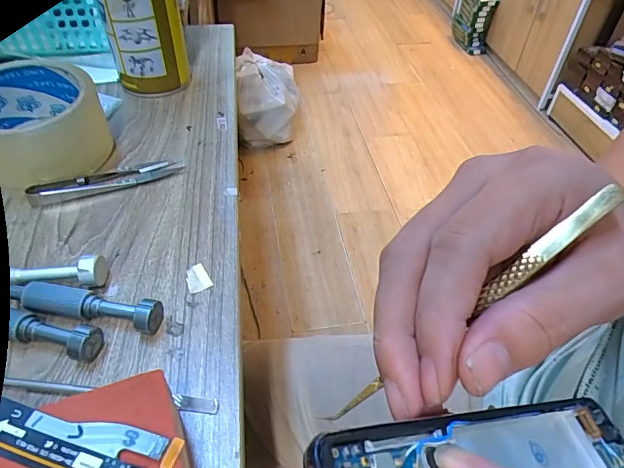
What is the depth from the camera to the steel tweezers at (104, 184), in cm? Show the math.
Opposite edges: (27, 199), (184, 166)
Real span parallel to the image plane ≈ 11.7 cm
Span in the image = √((184 - 27)² + (199 - 166)²) = 160 px
Focal length ≈ 450 px
Distance from the camera = focal length · real span / span in the image = 450 · 11.7 / 160 = 32.9 cm
